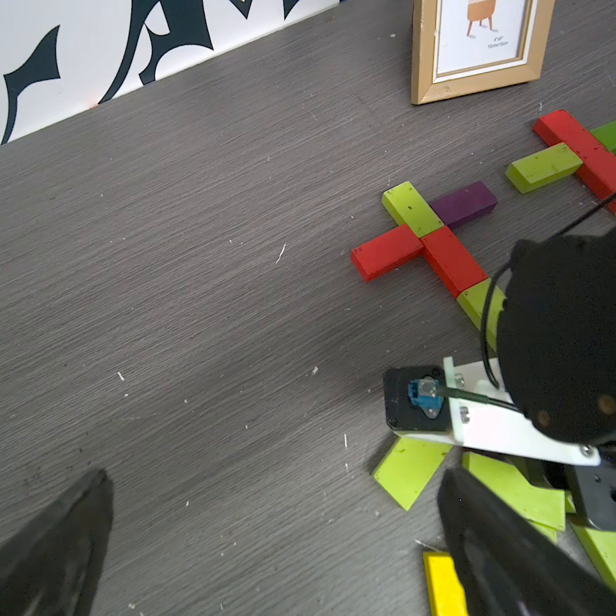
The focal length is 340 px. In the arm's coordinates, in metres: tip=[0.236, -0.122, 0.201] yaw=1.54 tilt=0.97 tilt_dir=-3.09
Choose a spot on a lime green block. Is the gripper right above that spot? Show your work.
Lime green block: at (409, 210)
Going straight down, the gripper lands at: (299, 493)
Offset right in the picture ≈ 0.117 m
Offset up in the picture ≈ 0.227 m
Picture right, in the arm's axes = (cos(yaw), sin(yaw)) = (cos(1.54), sin(1.54)) = (0.031, 1.000)
Picture up, in the arm's axes = (-sin(yaw), cos(yaw)) = (-1.000, 0.031)
Move = offset right * picture right + offset up * picture up = 0.117 * (0.031, 1.000) + 0.227 * (-1.000, 0.031) = (-0.223, 0.124) m
Target = tip + move = (0.236, -0.122) + (-0.223, 0.124) = (0.013, 0.002) m
Distance to move = sqrt((-0.223)^2 + 0.124^2) = 0.255 m
Lined up (within 0.02 m)? 0.255 >= 0.02, so no
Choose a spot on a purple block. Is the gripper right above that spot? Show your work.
Purple block: at (471, 201)
Going straight down, the gripper lands at: (299, 493)
Offset right in the picture ≈ 0.176 m
Offset up in the picture ≈ 0.232 m
Picture right, in the arm's axes = (cos(yaw), sin(yaw)) = (cos(1.54), sin(1.54)) = (0.031, 1.000)
Picture up, in the arm's axes = (-sin(yaw), cos(yaw)) = (-1.000, 0.031)
Move = offset right * picture right + offset up * picture up = 0.176 * (0.031, 1.000) + 0.232 * (-1.000, 0.031) = (-0.227, 0.183) m
Target = tip + move = (0.236, -0.122) + (-0.227, 0.183) = (0.009, 0.061) m
Distance to move = sqrt((-0.227)^2 + 0.183^2) = 0.292 m
Lined up (within 0.02 m)? 0.292 >= 0.02, so no
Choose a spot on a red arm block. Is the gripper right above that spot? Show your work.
Red arm block: at (604, 174)
Going straight down, the gripper lands at: (299, 493)
Offset right in the picture ≈ 0.302 m
Offset up in the picture ≈ 0.250 m
Picture right, in the arm's axes = (cos(yaw), sin(yaw)) = (cos(1.54), sin(1.54)) = (0.031, 1.000)
Picture up, in the arm's axes = (-sin(yaw), cos(yaw)) = (-1.000, 0.031)
Move = offset right * picture right + offset up * picture up = 0.302 * (0.031, 1.000) + 0.250 * (-1.000, 0.031) = (-0.241, 0.310) m
Target = tip + move = (0.236, -0.122) + (-0.241, 0.310) = (-0.005, 0.188) m
Distance to move = sqrt((-0.241)^2 + 0.310^2) = 0.393 m
Lined up (within 0.02 m)? 0.393 >= 0.02, so no
